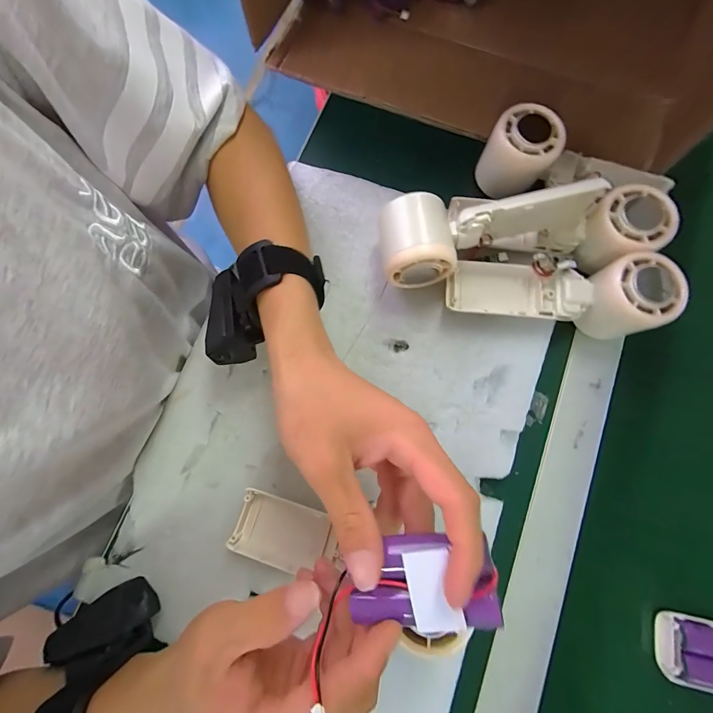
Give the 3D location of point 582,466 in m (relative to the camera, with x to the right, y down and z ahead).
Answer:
(0.184, 0.089, 0.271)

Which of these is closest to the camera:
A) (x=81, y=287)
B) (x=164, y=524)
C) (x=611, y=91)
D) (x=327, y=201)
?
(x=81, y=287)

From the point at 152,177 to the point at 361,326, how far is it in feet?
0.590

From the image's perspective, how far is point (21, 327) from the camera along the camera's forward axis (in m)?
0.153

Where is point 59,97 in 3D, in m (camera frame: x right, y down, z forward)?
(-0.142, -0.124, 0.160)

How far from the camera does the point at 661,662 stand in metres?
0.242

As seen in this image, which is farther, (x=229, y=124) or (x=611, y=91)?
(x=611, y=91)

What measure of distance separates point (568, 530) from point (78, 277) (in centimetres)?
36.6

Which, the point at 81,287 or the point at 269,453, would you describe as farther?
the point at 269,453

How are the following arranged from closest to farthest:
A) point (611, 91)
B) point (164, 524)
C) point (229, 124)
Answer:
point (229, 124) < point (164, 524) < point (611, 91)

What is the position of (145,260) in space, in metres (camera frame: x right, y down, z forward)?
(-0.137, -0.062, 0.217)

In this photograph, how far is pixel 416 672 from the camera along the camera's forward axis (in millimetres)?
368

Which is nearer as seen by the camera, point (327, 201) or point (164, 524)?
point (164, 524)

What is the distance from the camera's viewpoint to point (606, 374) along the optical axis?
0.287 metres

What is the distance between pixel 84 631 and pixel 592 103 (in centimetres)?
63.2

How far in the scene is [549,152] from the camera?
10.80 inches

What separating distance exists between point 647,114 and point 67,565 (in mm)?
653

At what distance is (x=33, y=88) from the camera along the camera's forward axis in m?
0.161

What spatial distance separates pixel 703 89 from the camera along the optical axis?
302mm

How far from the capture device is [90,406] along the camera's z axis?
0.627 feet

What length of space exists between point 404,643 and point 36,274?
27.2cm

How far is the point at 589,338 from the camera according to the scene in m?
0.291

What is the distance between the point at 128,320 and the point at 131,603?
0.184 m
